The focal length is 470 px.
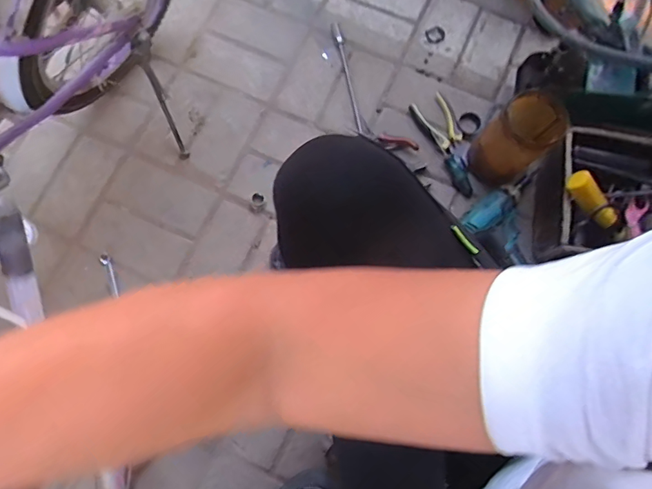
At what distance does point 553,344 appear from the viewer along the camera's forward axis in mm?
185

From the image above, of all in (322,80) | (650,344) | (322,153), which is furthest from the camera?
(322,80)

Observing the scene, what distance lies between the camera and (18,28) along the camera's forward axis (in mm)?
518

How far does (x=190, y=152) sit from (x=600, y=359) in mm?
802

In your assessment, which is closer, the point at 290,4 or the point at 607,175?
the point at 607,175

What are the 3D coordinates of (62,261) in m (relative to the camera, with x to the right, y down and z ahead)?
(-0.470, 0.030, 0.798)

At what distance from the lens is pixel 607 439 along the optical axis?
18.3 centimetres

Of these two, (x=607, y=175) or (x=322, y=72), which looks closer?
(x=607, y=175)

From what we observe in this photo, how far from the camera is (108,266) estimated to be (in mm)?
803

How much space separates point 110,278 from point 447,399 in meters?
0.75

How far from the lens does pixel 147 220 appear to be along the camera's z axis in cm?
82.5

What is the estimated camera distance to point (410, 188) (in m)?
0.38

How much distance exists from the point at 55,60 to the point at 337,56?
0.51 meters

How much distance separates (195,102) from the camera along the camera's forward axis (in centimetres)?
88.9

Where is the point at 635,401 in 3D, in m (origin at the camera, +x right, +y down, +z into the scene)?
(0.111, 0.057, 0.177)

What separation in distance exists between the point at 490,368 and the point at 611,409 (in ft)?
0.14

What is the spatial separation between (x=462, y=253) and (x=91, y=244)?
667 mm

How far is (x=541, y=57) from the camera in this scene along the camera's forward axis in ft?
2.71

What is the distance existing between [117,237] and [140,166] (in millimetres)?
138

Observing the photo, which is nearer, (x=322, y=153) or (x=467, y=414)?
(x=467, y=414)

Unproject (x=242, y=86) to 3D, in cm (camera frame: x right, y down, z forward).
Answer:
(-16.5, -31.0, 90.3)

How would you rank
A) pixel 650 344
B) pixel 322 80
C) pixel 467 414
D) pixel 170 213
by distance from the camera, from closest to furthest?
pixel 650 344
pixel 467 414
pixel 170 213
pixel 322 80

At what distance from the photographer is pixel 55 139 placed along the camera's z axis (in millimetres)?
839
